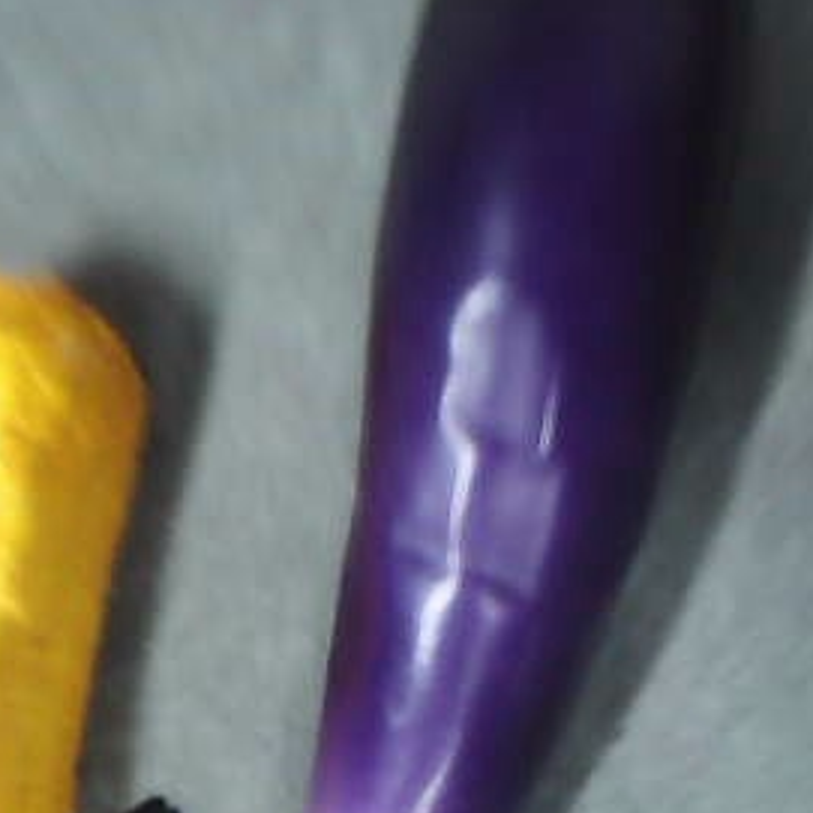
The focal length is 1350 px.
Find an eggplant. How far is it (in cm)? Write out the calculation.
Location: (571, 79)
Edge pixels: (365, 425), (655, 474)
Size in the image = sqrt((655 - 365)^2 + (474 - 425)^2) = 294 px
Physical size ≈ 4.2 cm
Distance from the camera = focal length * physical size / size in the image = 1350 * 4.2 / 294 = 19.3 cm
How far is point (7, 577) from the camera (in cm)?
21.4
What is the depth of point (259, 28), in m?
0.230
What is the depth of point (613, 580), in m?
0.192
